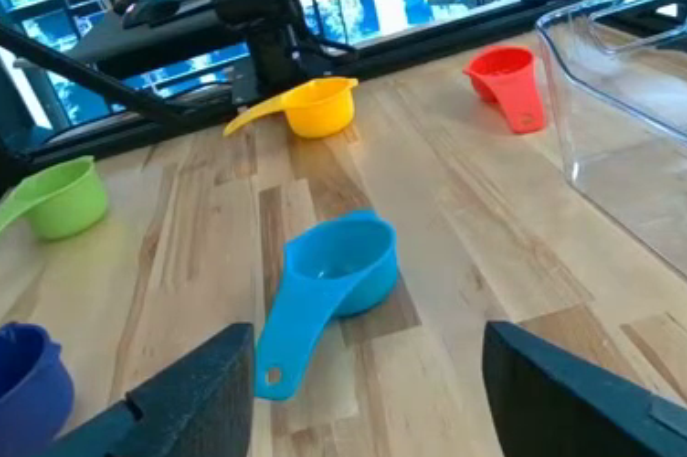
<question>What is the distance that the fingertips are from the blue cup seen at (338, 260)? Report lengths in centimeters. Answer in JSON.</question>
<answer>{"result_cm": 26.6}</answer>
